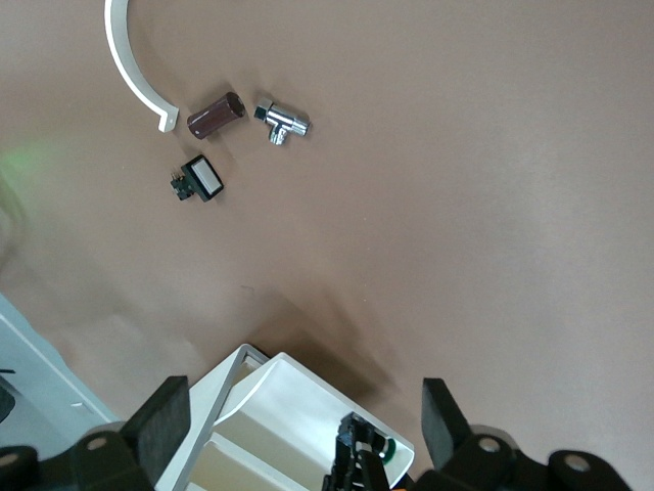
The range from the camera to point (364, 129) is 427 mm.
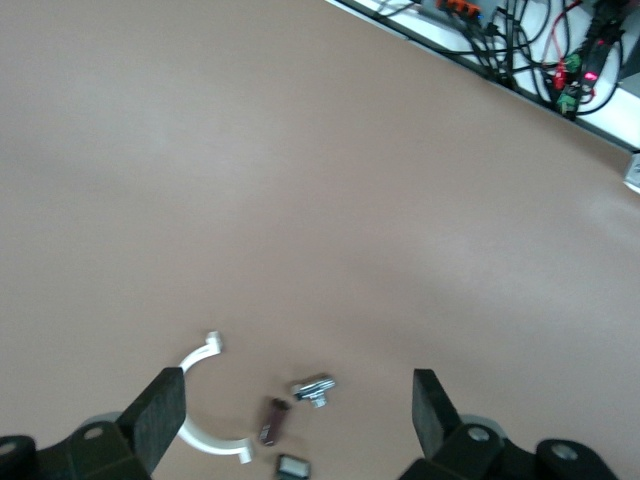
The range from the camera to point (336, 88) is 536 mm.
